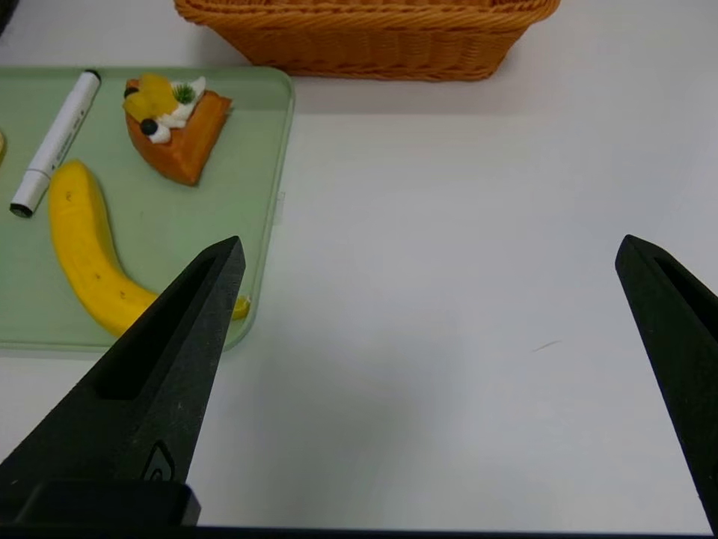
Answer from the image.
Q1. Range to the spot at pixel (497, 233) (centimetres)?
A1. 35.6

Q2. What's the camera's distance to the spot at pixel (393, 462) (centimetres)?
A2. 29.0

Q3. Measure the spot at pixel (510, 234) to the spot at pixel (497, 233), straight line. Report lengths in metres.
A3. 0.009

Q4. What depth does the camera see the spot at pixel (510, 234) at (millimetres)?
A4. 355

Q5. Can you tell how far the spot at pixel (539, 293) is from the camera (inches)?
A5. 13.0

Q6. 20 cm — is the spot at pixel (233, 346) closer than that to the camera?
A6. No.

